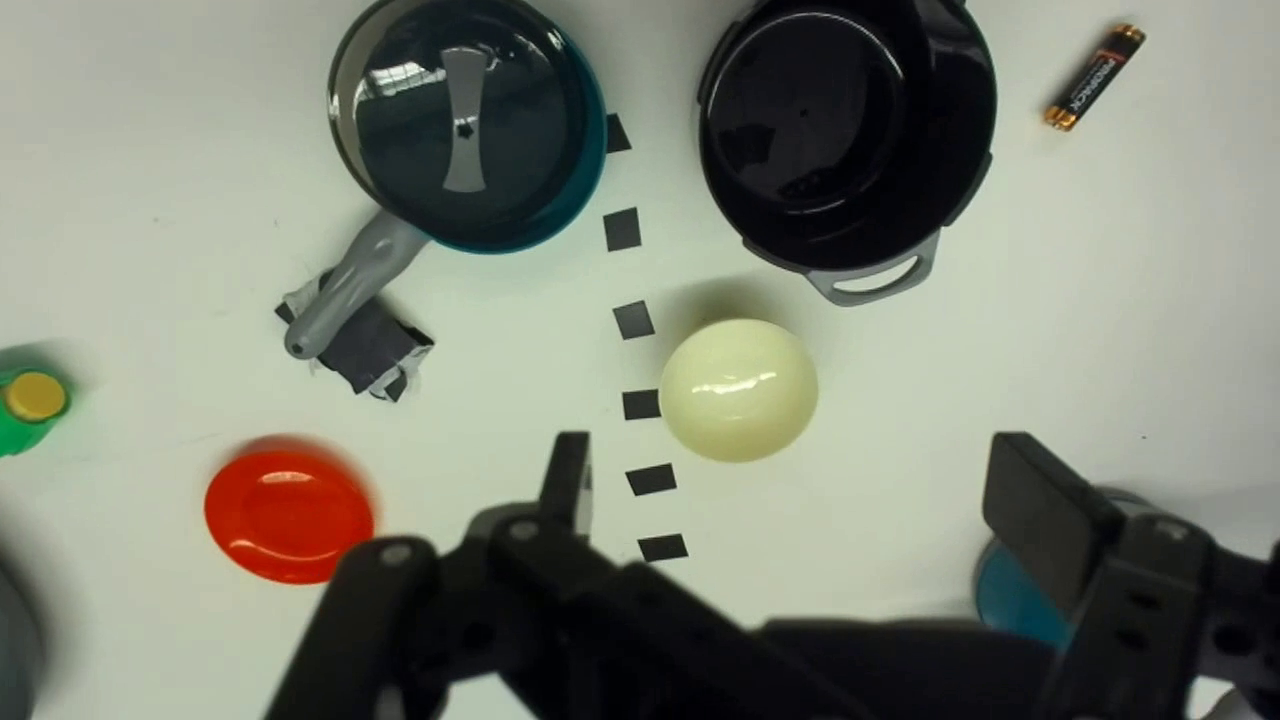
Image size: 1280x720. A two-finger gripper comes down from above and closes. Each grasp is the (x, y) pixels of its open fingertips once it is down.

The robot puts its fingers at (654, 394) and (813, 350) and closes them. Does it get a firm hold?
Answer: Yes

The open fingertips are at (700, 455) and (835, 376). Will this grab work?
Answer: Yes

